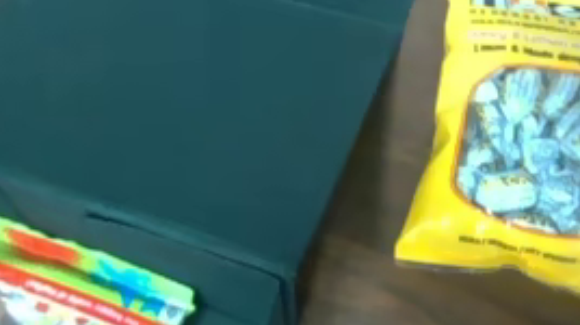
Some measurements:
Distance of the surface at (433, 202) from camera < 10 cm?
no
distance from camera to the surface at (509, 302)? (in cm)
approximately 30.9 cm
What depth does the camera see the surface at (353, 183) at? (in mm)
approximately 337 mm
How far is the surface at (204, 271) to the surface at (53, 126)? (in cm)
approximately 8.6 cm
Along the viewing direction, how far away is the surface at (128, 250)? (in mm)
approximately 274 mm
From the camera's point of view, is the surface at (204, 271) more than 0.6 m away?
no
